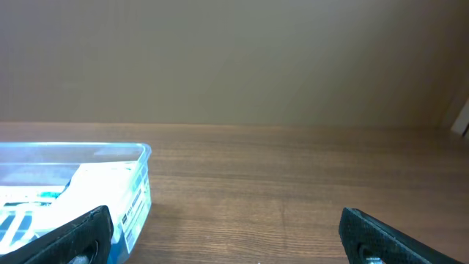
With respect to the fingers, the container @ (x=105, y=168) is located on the left.
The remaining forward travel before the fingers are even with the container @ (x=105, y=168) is 7.5 in.
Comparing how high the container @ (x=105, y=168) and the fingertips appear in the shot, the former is higher.
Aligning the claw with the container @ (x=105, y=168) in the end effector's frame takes 6.7 in to the left and 4.1 in down.
